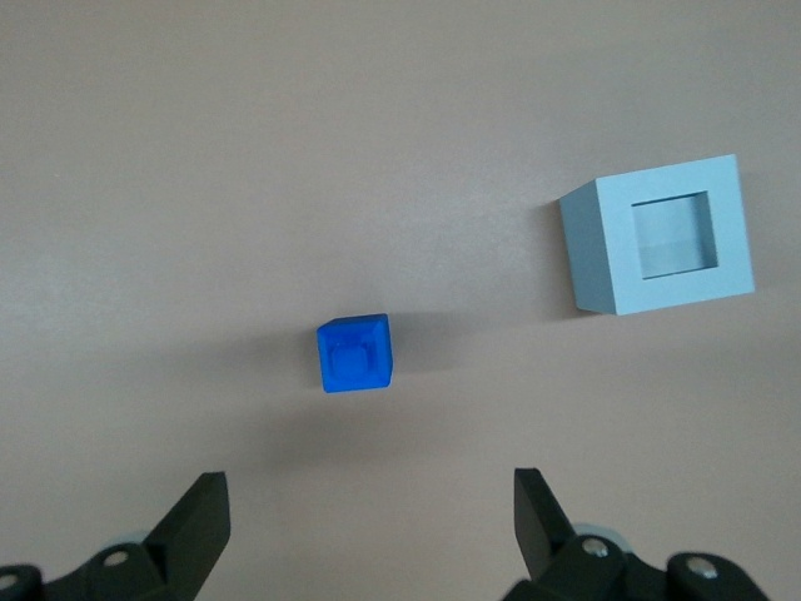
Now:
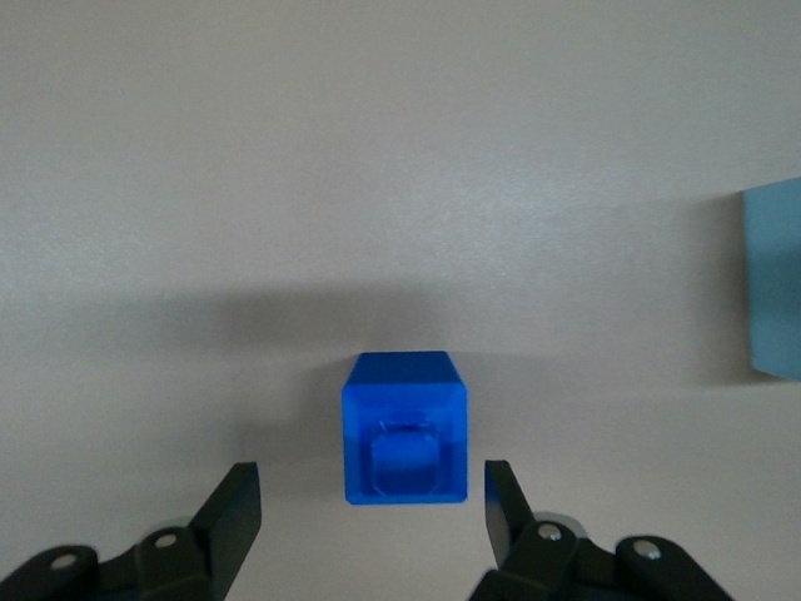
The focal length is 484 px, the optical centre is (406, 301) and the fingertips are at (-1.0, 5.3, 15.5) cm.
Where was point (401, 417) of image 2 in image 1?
[348, 340]
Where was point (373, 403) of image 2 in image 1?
[333, 335]
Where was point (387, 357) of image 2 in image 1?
[347, 318]
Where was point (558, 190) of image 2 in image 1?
[445, 208]
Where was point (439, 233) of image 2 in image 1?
[375, 241]
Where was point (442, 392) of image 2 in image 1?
[370, 326]
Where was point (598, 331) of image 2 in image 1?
[479, 293]
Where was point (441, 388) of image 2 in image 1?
[370, 324]
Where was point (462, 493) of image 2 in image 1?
[386, 381]
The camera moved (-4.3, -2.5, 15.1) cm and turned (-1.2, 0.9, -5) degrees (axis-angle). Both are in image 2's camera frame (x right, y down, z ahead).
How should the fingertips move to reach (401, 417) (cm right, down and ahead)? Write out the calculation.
Match in image 1: (348, 340)
Lens distortion: small
With the camera's turn undone = (348, 340) rotated by (1.2, -0.9, 5) degrees = (338, 324)
Parallax in y = 324 - 417 = -93 px
Pixels from centre = 324 - 301 = 23 px
Depth = (focal length * move down - pixels from centre * move ahead) / parallax = (484 * (-2.5) - 23 * 15.1) / (-93) = (-1210 - 347.3) / (-93) = -1557.3 / (-93) = 16.7 cm
Right of the camera = (x - centre x) * depth / focal length = (401 - 406) * 16.7 / 484 = -0.2 cm
Down from the camera = (y - centre y) * depth / focal length = (417 - 301) * 16.7 / 484 = 4.0 cm
Offset = (right, down, depth) - fingertips = (-0.2, 4.0, 16.7) - (-1.0, 5.3, 15.5) = (0.8, -1.3, 1.2) cm
If I closed now, would that point be between the fingertips? maybe
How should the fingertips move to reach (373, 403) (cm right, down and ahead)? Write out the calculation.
Match in image 1: (333, 335)
Lens distortion: small
With the camera's turn undone = (333, 335) rotated by (1.2, -0.9, 5) degrees = (323, 318)
Parallax in y = 318 - 403 = -85 px
Pixels from centre = 318 - 301 = 17 px
Depth = (focal length * move down - pixels from centre * move ahead) / parallax = (484 * (-2.5) - 17 * 15.1) / (-85) = (-1210 - 256.7) / (-85) = -1466.7 / (-85) = 17.3 cm
Right of the camera = (x - centre x) * depth / focal length = (373 - 406) * 17.3 / 484 = -1.2 cm
Down from the camera = (y - centre y) * depth / focal length = (403 - 301) * 17.3 / 484 = 3.6 cm
Offset = (right, down, depth) - fingertips = (-1.2, 3.6, 17.3) - (-1.0, 5.3, 15.5) = (-0.2, -1.7, 1.8) cm
If I closed now, would that point be between the fingertips? no
